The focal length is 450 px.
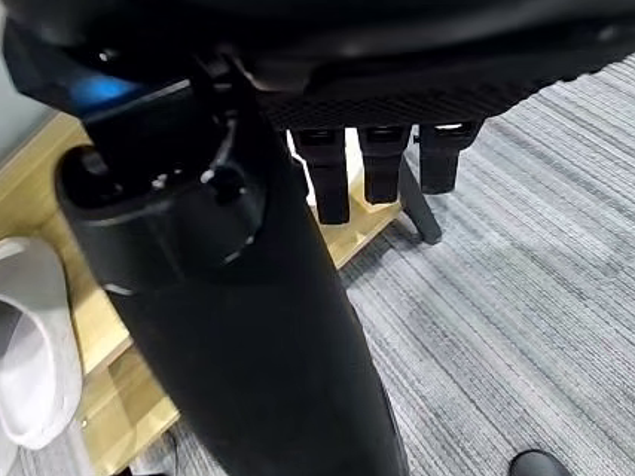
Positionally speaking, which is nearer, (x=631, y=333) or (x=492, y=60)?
(x=492, y=60)

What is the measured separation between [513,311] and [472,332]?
62 millimetres

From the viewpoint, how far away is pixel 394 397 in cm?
62.4

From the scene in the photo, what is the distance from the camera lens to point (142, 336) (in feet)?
0.211

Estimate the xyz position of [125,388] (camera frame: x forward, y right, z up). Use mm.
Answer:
(691, -290, -228)

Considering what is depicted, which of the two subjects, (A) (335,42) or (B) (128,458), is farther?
(B) (128,458)

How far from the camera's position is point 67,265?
0.492m

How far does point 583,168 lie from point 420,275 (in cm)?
27.6

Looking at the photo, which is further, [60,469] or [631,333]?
[60,469]

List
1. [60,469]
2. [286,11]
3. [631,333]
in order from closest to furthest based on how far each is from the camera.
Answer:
[286,11]
[631,333]
[60,469]

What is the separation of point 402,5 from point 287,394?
2.11 inches

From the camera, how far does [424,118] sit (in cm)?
7.5

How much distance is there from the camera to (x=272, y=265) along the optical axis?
2.42 inches

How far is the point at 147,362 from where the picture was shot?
2.70 inches

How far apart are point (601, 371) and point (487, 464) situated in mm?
182

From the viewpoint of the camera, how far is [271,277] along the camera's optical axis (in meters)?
0.062

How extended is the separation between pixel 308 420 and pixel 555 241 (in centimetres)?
63.8

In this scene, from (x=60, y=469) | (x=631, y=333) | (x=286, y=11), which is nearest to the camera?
(x=286, y=11)

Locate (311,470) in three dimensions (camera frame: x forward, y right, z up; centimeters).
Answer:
(7.4, -0.1, -3.8)

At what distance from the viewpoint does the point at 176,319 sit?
2.39 inches

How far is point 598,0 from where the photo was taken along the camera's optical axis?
0.046 m

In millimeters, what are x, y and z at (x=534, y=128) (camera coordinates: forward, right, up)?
(680, 332, 168)

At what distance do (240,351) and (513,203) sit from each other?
66.5 centimetres
